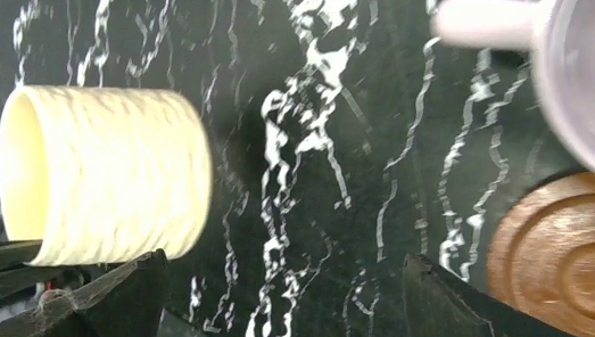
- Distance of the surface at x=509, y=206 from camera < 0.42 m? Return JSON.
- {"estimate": true}
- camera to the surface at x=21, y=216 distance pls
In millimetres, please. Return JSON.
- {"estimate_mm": 272}
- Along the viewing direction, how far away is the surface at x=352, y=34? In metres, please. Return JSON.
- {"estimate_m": 0.290}
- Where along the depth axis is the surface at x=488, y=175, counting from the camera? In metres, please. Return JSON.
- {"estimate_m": 0.259}
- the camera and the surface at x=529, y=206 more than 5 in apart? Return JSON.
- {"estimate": true}
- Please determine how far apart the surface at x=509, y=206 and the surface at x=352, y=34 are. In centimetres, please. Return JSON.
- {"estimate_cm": 13.0}
